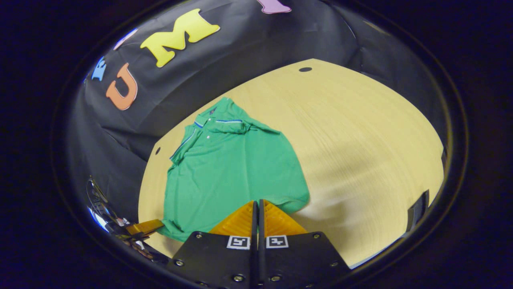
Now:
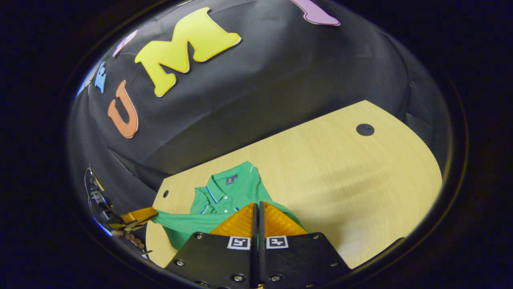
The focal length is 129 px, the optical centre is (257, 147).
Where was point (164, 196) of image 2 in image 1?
[156, 153]
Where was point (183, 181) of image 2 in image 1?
[172, 135]
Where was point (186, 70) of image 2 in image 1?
[183, 47]
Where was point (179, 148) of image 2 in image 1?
[172, 104]
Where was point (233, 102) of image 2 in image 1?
[214, 63]
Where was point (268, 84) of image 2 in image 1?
[237, 51]
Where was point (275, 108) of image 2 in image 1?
[242, 65]
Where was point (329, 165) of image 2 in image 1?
[277, 87]
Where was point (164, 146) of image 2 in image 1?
[159, 105]
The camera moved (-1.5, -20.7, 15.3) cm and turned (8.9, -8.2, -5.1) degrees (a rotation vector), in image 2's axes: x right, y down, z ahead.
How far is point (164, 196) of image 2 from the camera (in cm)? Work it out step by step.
Same point in image 1: (156, 153)
Lens distortion: too large to triangulate
Depth by eye: about 48.7 cm
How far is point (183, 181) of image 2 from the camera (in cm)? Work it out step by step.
Same point in image 1: (172, 135)
Lens distortion: too large to triangulate
Depth by eye: about 50.0 cm
